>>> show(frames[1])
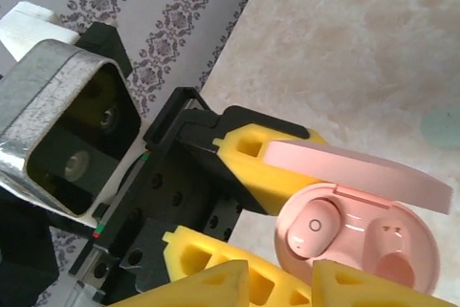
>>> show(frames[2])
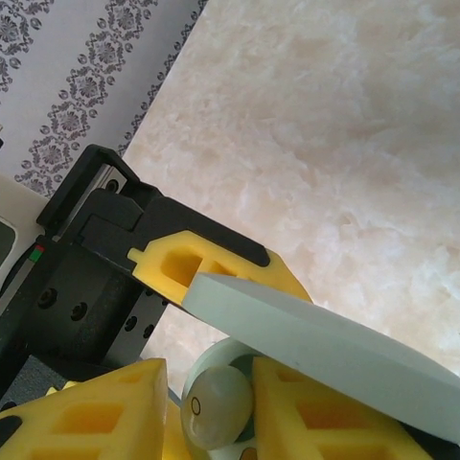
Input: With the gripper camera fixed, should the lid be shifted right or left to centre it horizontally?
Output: Left
